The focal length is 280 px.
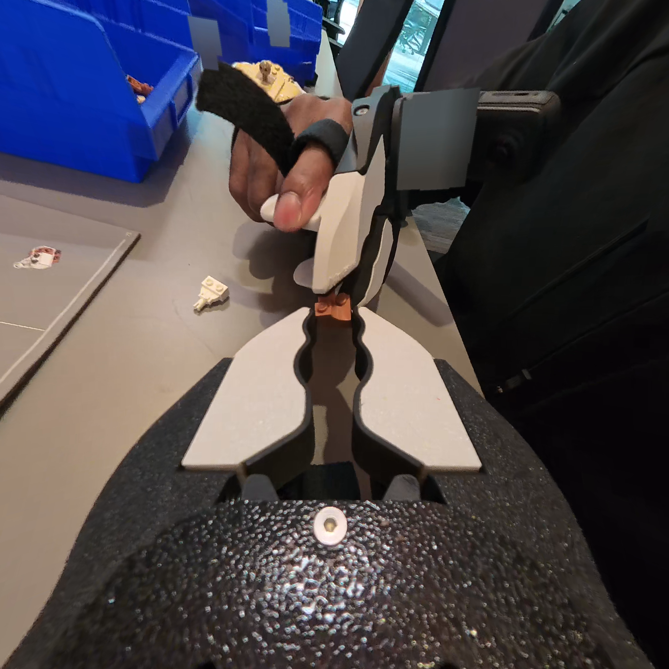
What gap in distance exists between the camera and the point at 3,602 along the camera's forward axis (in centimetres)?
10.0

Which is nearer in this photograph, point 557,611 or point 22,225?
point 557,611

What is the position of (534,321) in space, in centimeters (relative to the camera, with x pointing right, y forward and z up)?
(14.3, 20.1, 0.9)

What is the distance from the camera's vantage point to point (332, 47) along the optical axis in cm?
143.4

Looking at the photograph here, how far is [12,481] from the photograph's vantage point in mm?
118

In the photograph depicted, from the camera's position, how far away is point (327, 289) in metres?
0.122

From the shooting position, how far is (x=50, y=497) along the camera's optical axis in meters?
0.119

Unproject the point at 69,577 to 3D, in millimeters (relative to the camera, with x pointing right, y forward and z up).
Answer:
(-43, 46, -40)

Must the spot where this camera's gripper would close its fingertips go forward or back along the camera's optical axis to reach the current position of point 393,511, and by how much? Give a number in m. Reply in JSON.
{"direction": "back", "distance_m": 0.092}

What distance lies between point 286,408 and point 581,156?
0.266m

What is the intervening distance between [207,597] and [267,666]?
0.48 inches

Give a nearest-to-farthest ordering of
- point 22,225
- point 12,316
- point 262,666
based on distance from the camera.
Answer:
point 262,666, point 12,316, point 22,225

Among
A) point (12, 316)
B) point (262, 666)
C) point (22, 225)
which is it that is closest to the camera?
point (262, 666)

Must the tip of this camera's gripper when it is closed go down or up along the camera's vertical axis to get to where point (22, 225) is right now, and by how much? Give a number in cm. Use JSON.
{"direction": "up", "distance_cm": 6.1}

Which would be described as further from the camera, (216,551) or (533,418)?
(533,418)

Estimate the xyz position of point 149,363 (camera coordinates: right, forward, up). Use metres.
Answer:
(-0.106, 0.162, -0.017)

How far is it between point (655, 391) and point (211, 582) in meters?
0.213

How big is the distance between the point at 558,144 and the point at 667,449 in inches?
8.67

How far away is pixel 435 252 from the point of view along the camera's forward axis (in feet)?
1.481

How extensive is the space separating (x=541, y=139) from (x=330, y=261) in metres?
0.143

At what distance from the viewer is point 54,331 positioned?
0.153 m

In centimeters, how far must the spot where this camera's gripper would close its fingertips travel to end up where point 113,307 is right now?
14.0

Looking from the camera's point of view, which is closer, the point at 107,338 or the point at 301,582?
the point at 301,582

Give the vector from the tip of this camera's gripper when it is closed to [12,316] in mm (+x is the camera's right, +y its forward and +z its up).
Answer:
(-172, 8, -1)

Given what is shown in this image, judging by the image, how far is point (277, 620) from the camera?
1.54 inches

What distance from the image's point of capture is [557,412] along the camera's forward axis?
7.31 inches

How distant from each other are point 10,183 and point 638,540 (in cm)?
45.4
